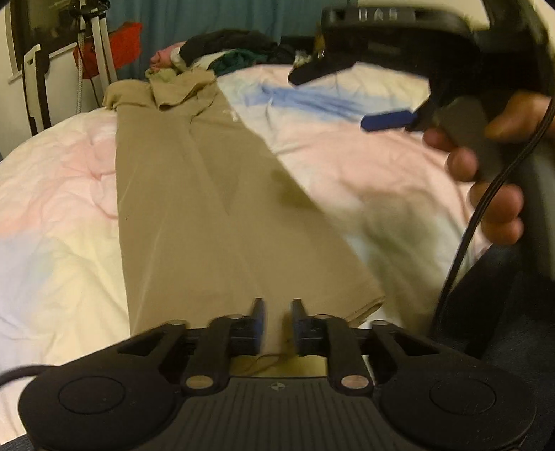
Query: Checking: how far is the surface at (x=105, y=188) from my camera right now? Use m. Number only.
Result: 0.289
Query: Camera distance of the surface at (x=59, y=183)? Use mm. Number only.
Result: 295
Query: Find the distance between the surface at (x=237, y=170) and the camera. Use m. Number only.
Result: 0.287
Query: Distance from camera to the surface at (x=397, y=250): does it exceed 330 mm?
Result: No.
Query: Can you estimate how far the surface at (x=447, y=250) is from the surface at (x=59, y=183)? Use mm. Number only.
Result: 521
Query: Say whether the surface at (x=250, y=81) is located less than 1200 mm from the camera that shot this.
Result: Yes.
